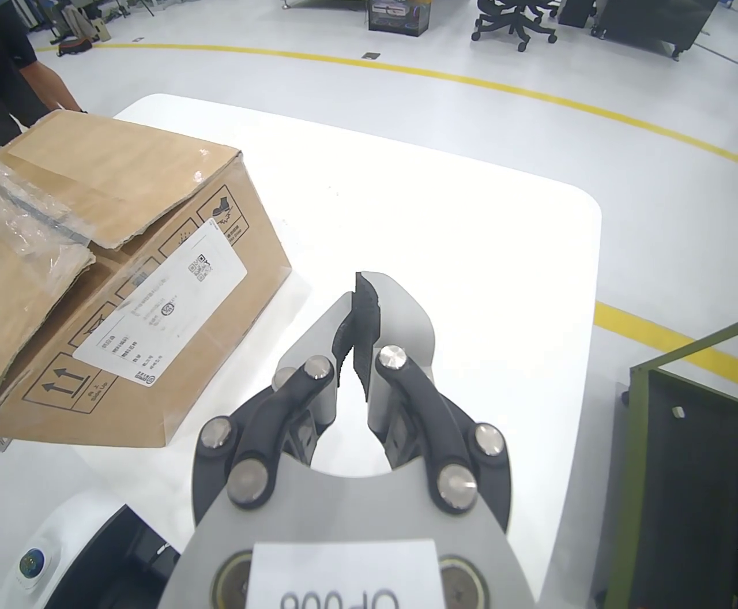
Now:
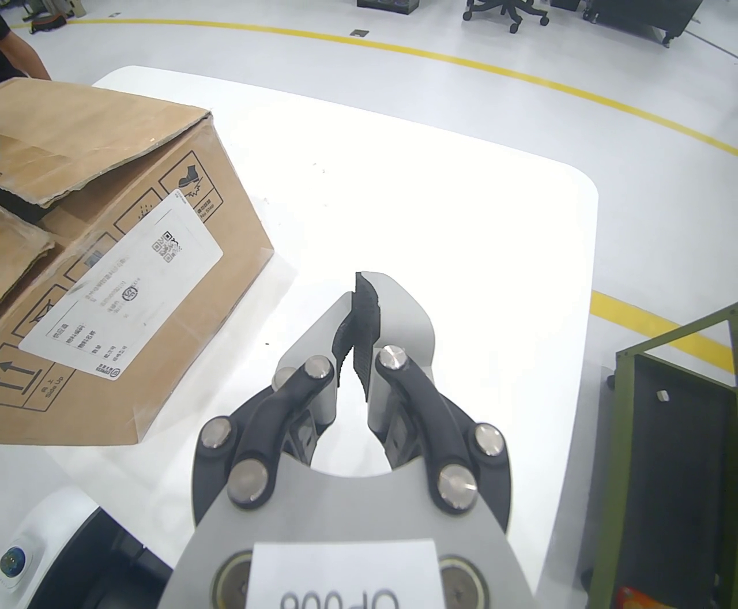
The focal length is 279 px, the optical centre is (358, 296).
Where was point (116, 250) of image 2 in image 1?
[158, 271]
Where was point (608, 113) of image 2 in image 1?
[618, 127]
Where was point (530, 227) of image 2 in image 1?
[533, 246]
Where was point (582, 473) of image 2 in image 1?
[596, 492]
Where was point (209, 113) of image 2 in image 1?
[239, 151]
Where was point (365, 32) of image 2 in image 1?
[377, 55]
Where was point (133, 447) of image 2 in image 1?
[161, 450]
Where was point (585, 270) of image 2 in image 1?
[588, 287]
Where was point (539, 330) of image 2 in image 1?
[543, 345]
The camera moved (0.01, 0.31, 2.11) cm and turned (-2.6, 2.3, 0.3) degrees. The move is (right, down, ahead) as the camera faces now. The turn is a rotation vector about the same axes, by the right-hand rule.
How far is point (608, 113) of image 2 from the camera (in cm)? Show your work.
In image 1: (618, 127)
Lens distortion: too large to triangulate
Estimated depth: about 143.5 cm
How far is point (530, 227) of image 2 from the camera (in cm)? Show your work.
In image 1: (533, 246)
Lens distortion: too large to triangulate
Estimated depth: about 32.8 cm
